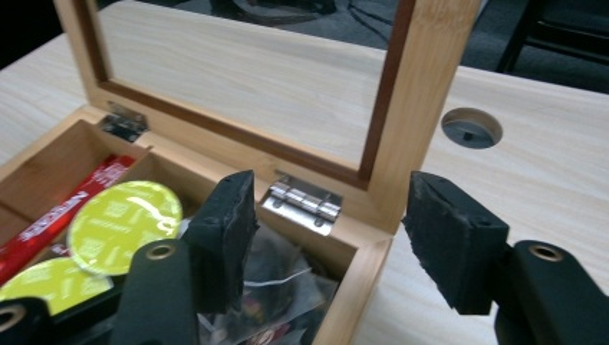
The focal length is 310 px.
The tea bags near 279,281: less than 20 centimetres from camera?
yep

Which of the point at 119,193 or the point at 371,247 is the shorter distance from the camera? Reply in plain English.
The closer one is the point at 371,247.

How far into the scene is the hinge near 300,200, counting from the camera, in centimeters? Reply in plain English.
Its depth is about 15.7 centimetres.

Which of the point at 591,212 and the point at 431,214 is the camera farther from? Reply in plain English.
The point at 591,212 is deeper.

